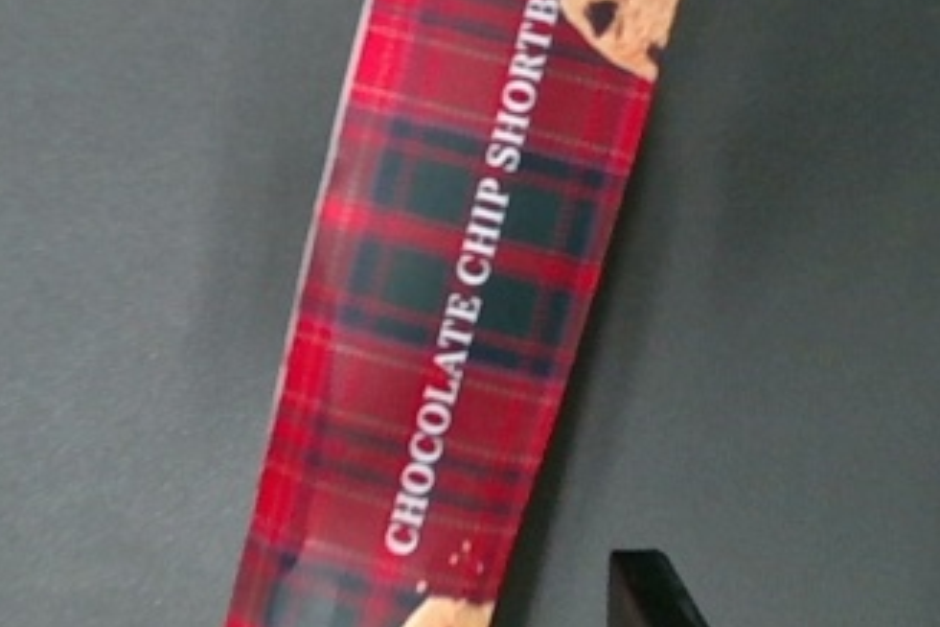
Along its own axes, the gripper should go toward the red cookie box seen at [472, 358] by 28 millimeters right and 33 millimeters up.
